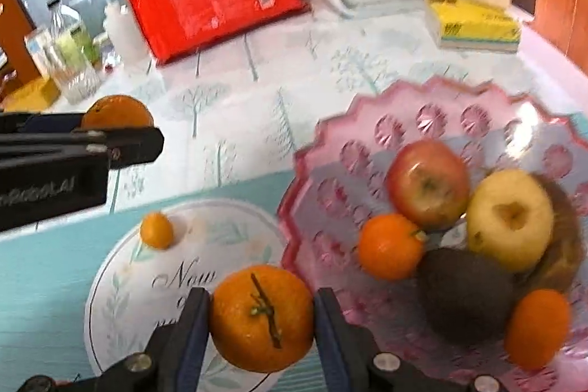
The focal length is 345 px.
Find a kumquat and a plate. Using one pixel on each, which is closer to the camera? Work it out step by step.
Kumquat: at (157, 231), depth ≈ 29.3 cm
Plate: at (372, 112), depth ≈ 26.5 cm
Comparison: 26.5 < 29.3
Closer: plate
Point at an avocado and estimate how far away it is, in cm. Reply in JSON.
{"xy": [465, 296], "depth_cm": 16.0}
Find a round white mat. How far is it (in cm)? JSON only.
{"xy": [125, 270], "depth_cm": 30.3}
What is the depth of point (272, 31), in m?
0.548
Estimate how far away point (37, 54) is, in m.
0.635
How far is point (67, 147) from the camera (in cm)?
9.5
